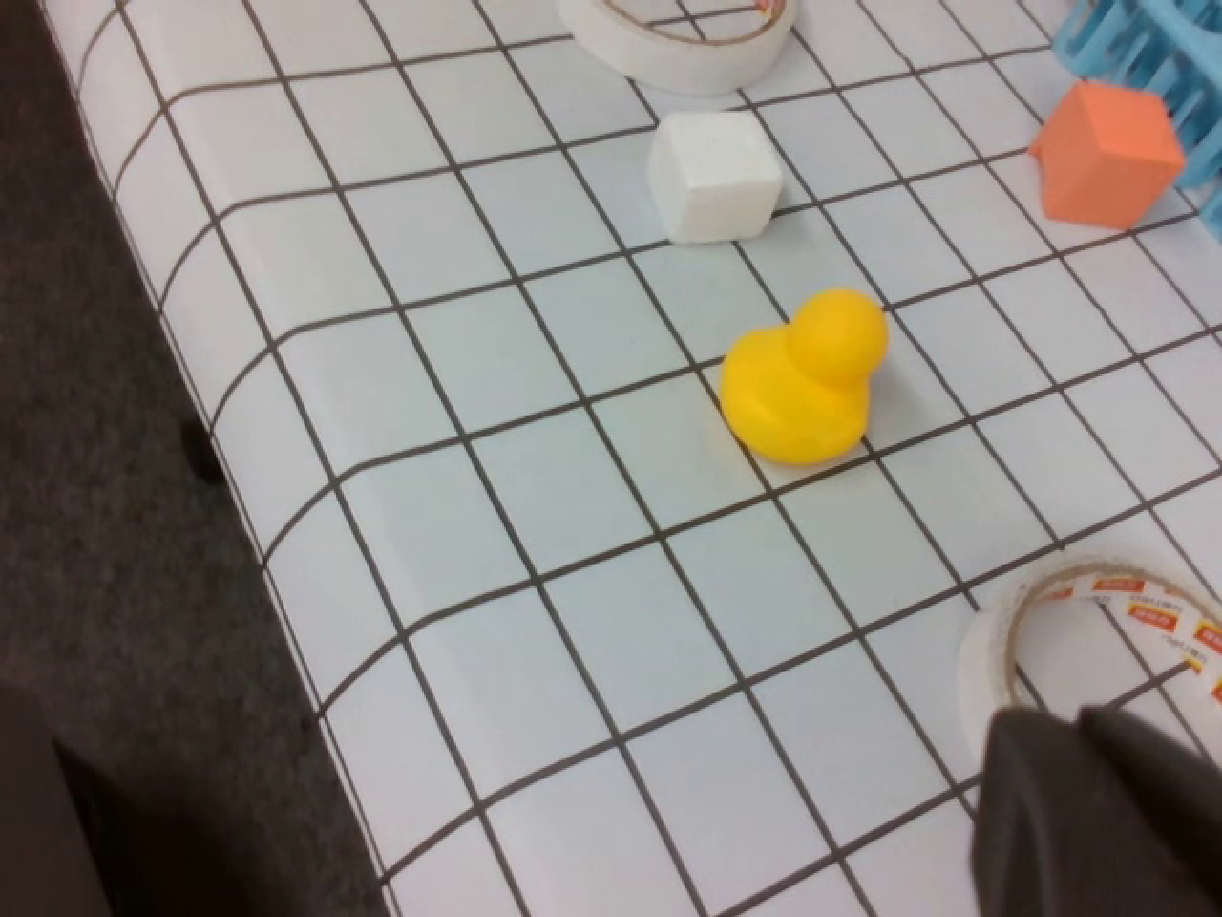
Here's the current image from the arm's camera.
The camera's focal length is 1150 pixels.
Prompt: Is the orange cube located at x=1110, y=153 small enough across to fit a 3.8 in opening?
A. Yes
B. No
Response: A. Yes

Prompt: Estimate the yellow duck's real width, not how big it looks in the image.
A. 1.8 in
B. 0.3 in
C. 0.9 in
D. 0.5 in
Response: A. 1.8 in

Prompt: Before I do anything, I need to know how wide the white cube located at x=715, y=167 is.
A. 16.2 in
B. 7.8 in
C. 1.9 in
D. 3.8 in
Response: C. 1.9 in

